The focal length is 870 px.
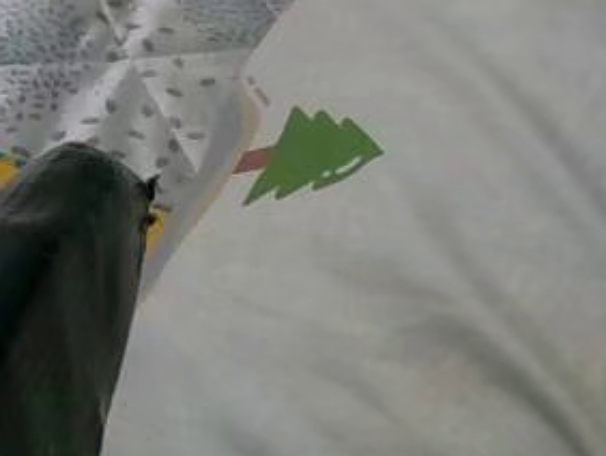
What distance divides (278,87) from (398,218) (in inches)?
3.92

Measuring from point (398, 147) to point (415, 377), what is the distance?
0.236ft

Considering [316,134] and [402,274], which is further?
[316,134]

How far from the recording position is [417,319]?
21.8cm

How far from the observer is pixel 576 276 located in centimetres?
21.3

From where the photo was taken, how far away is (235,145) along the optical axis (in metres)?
0.308

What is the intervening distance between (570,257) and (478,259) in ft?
0.076

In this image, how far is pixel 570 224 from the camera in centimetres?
22.2

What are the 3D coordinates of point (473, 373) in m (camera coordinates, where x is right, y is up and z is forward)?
(0.041, -0.034, 0.208)

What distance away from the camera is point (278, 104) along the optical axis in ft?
1.006

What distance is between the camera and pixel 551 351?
0.205 metres

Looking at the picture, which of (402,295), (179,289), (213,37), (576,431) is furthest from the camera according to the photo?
(213,37)

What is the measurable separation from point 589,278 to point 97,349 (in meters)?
0.153

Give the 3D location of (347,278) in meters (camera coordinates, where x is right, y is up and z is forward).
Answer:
(0.012, -0.013, 0.232)

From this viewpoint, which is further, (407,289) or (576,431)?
(407,289)

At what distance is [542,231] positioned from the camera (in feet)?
0.729

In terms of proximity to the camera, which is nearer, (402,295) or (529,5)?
(402,295)

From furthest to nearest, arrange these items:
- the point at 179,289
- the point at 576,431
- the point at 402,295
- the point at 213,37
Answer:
the point at 213,37, the point at 179,289, the point at 402,295, the point at 576,431

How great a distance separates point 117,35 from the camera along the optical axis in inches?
17.89

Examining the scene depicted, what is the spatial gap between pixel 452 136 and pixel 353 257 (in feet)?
0.154

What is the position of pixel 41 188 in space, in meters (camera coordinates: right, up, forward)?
(-0.025, 0.004, 0.085)

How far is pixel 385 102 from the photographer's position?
0.882ft
